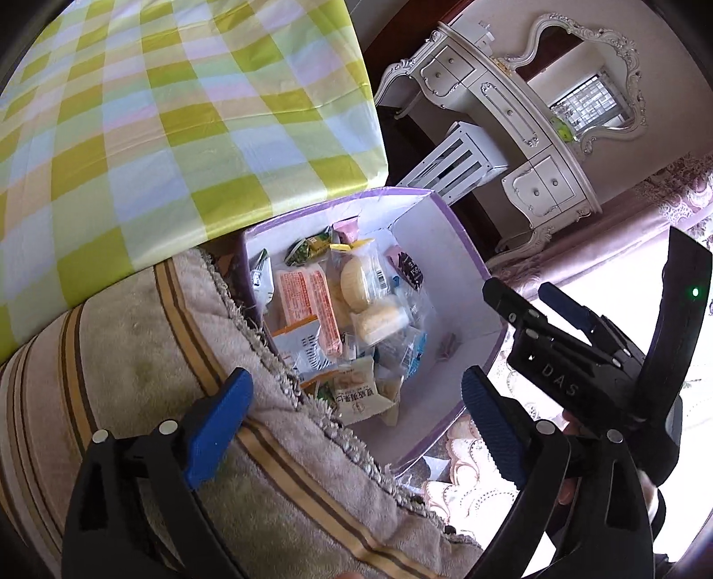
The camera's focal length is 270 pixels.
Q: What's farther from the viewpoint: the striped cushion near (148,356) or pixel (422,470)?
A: pixel (422,470)
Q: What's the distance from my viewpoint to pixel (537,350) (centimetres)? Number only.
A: 10.5
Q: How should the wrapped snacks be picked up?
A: Grip them gently by the wrapper so the food inside isn't crushed.
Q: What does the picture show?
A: A gripper is held over a white and purple box of wrapped snacks, between a checkered tablecloth and a striped cushion, with an ornate white dresser behind.
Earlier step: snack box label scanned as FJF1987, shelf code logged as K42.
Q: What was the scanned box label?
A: The box label was scanned as FJF1987.
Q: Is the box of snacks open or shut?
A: Open
